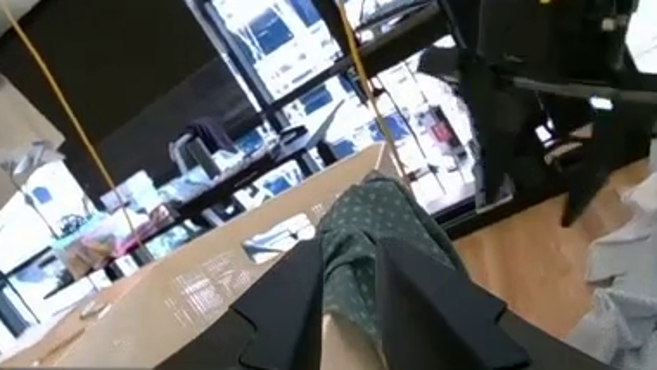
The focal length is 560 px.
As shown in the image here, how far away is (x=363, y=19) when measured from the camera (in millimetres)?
1205

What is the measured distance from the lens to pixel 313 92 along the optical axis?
338.8 cm

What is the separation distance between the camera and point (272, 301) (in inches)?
2.96

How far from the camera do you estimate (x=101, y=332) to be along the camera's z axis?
0.481 m

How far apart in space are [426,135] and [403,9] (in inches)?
80.38

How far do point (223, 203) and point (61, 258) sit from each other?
0.792m

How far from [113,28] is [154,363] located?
10.596 feet

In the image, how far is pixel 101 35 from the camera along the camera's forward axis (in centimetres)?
330.7

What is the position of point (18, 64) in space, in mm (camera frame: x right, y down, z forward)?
(-1929, -746, 3336)

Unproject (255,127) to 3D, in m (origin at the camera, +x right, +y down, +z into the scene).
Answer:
(-0.458, -0.358, 3.431)

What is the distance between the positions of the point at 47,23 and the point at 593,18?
3635mm

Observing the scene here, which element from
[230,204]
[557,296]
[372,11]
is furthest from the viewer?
[230,204]

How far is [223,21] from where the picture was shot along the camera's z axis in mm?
3324

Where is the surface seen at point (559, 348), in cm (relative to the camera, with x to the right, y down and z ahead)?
(2.6, 1.9, 6.6)

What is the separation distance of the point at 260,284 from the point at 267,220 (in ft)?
1.522

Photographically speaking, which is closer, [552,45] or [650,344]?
[552,45]

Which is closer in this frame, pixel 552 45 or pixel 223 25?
pixel 552 45

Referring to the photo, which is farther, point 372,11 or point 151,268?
point 372,11

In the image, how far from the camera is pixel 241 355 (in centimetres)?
6.1

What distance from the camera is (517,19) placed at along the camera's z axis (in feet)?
1.074

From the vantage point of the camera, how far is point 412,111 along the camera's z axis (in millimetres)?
3139

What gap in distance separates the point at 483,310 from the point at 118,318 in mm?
490

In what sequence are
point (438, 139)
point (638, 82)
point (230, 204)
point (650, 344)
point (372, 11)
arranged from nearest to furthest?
1. point (638, 82)
2. point (650, 344)
3. point (372, 11)
4. point (230, 204)
5. point (438, 139)
